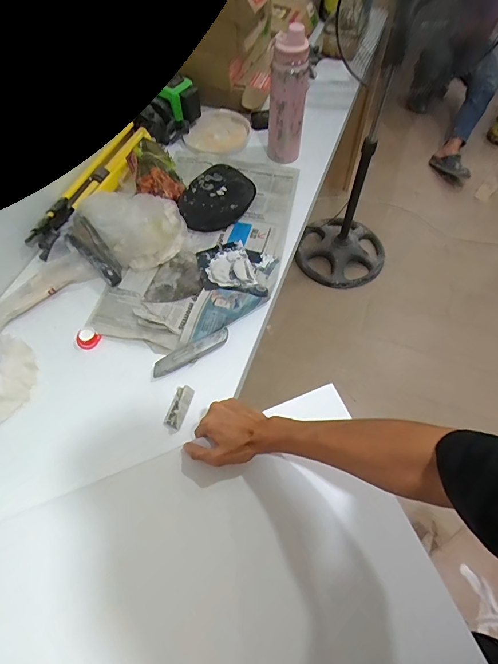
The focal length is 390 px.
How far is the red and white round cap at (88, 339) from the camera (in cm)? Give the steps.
Edge pixels: (75, 339), (101, 339)
Physical span: about 4.7 cm
Apparent span = 101 - 75 = 26 px
Depth = focal length * physical span / apparent span = 390 * 4.7 / 26 = 70.5 cm
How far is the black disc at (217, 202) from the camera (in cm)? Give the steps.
Edge pixels: (242, 173), (187, 228)
Physical span: about 17.4 cm
Apparent span = sqrt((242 - 187)^2 + (228 - 173)^2) = 78 px
Depth = focal length * physical span / apparent span = 390 * 17.4 / 78 = 87.0 cm
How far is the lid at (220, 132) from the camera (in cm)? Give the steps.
Edge pixels: (183, 136), (249, 136)
Physical span: about 17.2 cm
Apparent span = 249 - 183 = 66 px
Depth = focal length * physical span / apparent span = 390 * 17.2 / 66 = 101.6 cm
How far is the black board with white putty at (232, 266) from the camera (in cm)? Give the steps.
Edge pixels: (195, 255), (275, 267)
Physical span: about 16.3 cm
Apparent span = sqrt((275 - 195)^2 + (267 - 255)^2) = 81 px
Depth = focal length * physical span / apparent span = 390 * 16.3 / 81 = 78.5 cm
